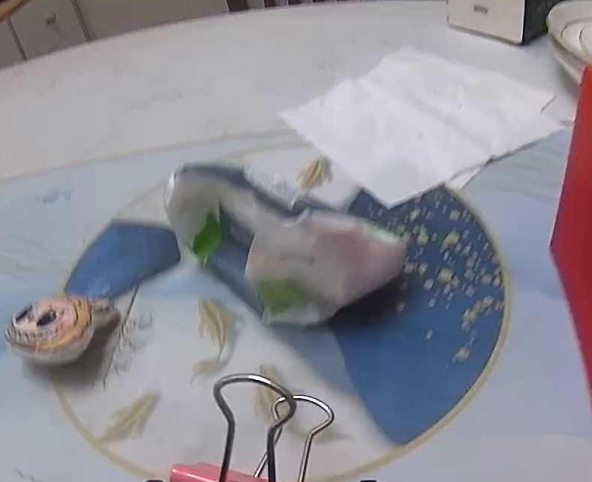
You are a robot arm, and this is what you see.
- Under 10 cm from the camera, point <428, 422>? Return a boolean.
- false
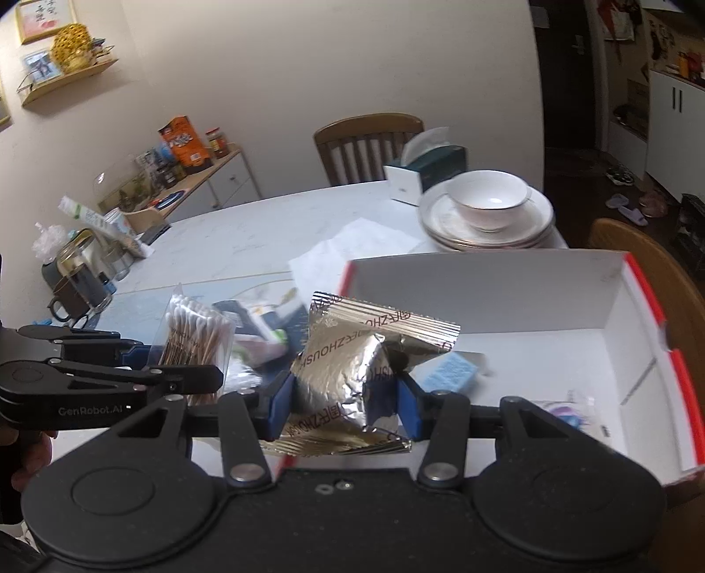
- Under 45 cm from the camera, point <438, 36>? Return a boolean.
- false
